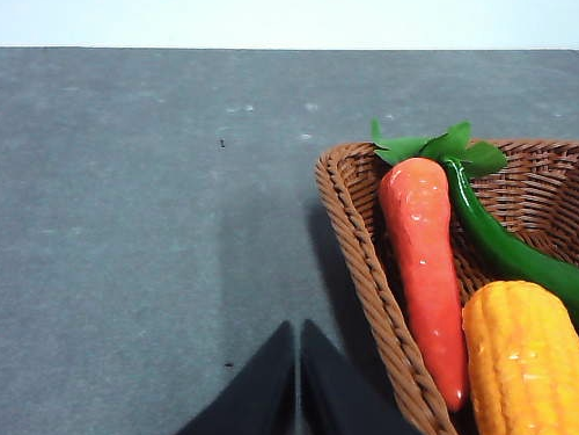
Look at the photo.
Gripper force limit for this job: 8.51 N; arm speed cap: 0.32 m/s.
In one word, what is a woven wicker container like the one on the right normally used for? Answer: Storage
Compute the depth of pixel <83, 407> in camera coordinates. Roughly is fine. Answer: 0.25 m
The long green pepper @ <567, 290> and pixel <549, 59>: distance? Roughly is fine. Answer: 0.58 m
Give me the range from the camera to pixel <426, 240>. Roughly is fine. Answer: 0.28 m
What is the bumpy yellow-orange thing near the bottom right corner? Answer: It looks like an ear of corn, probably a toy one.
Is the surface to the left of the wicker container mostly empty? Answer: Yes, it is mostly empty.
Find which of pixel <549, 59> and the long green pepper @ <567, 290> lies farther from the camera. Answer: pixel <549, 59>
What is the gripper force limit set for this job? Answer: The gripper force limit is 8.51 N.
